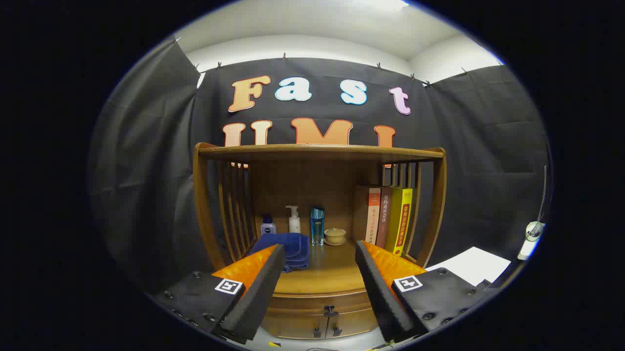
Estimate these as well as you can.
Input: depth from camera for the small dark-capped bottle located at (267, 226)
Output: 59.2 cm
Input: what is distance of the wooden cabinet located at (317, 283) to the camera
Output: 34.3 cm
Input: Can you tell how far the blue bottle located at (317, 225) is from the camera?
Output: 59.3 cm
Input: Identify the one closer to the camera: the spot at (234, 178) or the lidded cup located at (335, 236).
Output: the spot at (234, 178)
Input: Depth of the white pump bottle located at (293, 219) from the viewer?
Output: 61.2 cm
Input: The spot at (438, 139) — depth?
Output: 99.9 cm
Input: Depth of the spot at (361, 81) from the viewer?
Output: 91.2 cm
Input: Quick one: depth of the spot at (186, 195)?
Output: 79.4 cm
